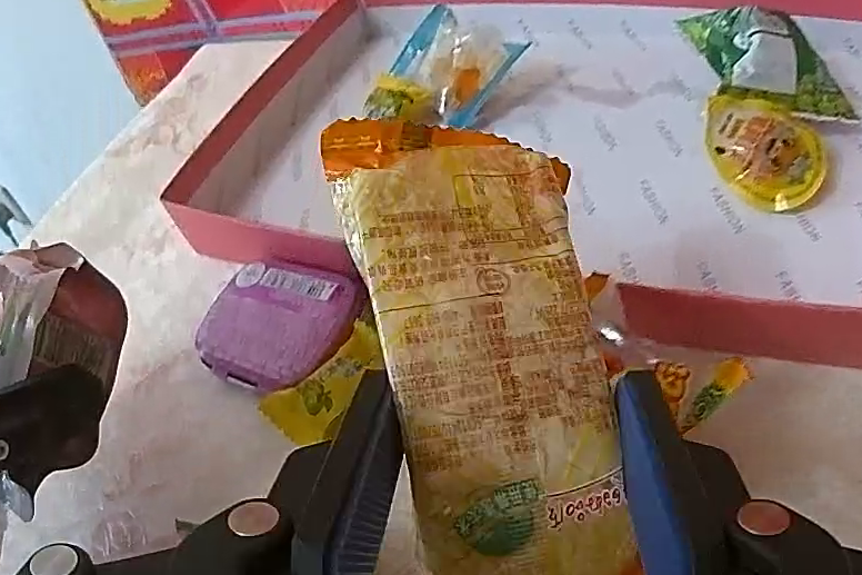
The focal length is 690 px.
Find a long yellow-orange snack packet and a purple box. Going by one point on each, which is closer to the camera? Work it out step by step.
Long yellow-orange snack packet: at (491, 356), depth ≈ 11.5 cm
Purple box: at (280, 323), depth ≈ 21.5 cm
Comparison: 11.5 < 21.5
Closer: long yellow-orange snack packet
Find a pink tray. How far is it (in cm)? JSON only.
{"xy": [791, 328], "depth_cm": 17.2}
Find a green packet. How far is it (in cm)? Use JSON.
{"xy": [768, 55], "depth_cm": 23.2}
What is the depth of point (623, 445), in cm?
10.8
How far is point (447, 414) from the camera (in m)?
0.110
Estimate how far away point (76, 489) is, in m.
0.197
